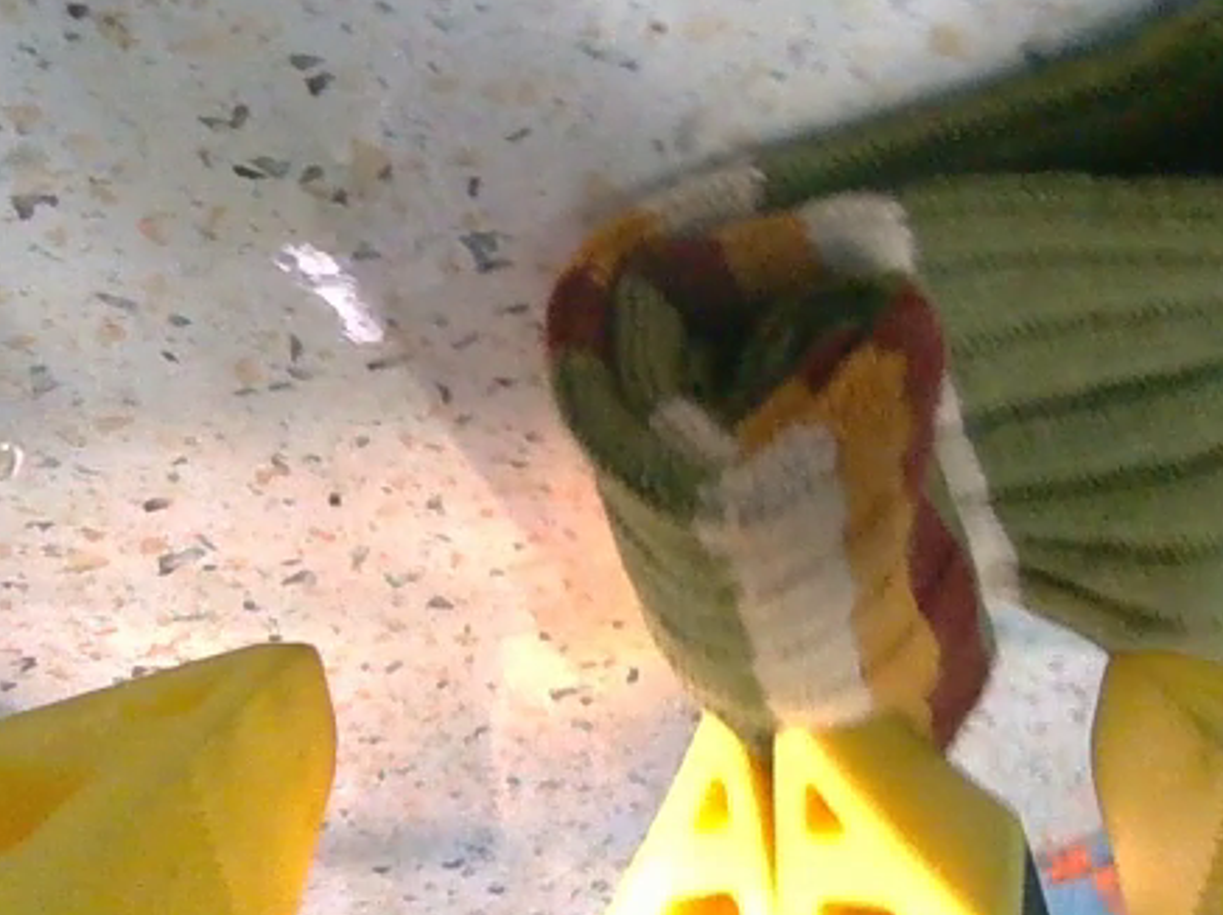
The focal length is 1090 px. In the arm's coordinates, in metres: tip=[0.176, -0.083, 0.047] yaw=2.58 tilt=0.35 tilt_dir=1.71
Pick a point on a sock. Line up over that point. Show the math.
Sock: at (1045, 334)
Spot straight below the gripper: (686, 618)
Offset right in the picture ≈ 0.044 m
Offset up in the picture ≈ 0.007 m
Picture right, in the arm's axes = (cos(yaw), sin(yaw)) = (cos(2.58), sin(2.58)) = (-0.846, 0.533)
Picture up, in the arm's axes = (-sin(yaw), cos(yaw)) = (-0.533, -0.846)
Move = offset right × picture right + offset up × picture up = 0.044 × (-0.846, 0.533) + 0.007 × (-0.533, -0.846) = (-0.041, 0.018) m
Target = tip + move = (0.176, -0.083) + (-0.041, 0.018) = (0.135, -0.065) m
Length of the move = √((-0.041)² + 0.018²) = 0.045 m
Lined up before moving (within 0.02 m)? 0.045 ≥ 0.02, so no
